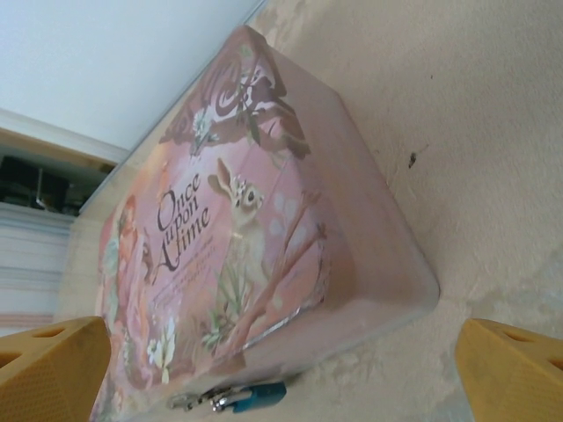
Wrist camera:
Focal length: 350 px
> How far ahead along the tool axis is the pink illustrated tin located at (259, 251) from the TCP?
0.049 m
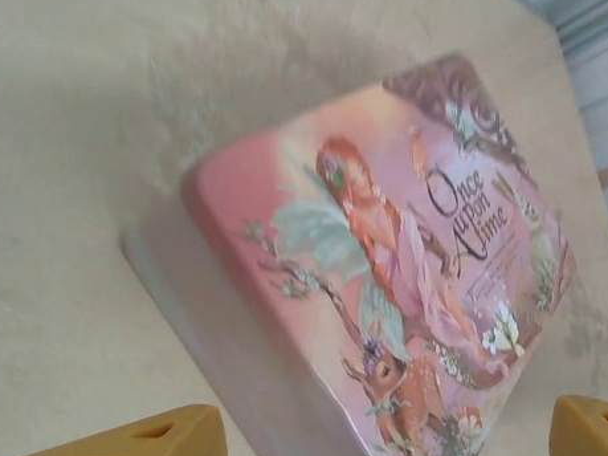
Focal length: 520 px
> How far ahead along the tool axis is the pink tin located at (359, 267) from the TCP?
0.129 m
